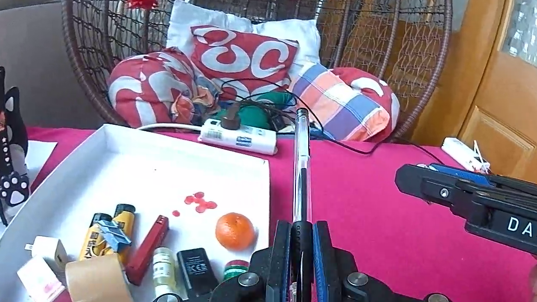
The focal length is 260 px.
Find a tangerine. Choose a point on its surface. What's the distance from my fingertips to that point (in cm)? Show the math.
Where the fingertips would meet: pixel (299, 235), depth ≈ 13.1 cm
Tangerine: pixel (235, 233), depth ≈ 24.5 cm
Ahead = object depth - fingertip depth = 24.5 - 13.1 = 11.4 cm
Right of the fingertips ≈ -6.2 cm
Down from the fingertips ≈ 3.0 cm
Distance = sqrt(ahead^2 + right^2 + down^2) = sqrt(11.4^2 + (-6.2)^2 + 3.0^2) = 13.3 cm
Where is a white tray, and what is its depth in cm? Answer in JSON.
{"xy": [150, 171], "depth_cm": 31.2}
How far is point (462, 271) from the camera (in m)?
0.302
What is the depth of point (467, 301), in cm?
25.5
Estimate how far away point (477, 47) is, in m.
0.604
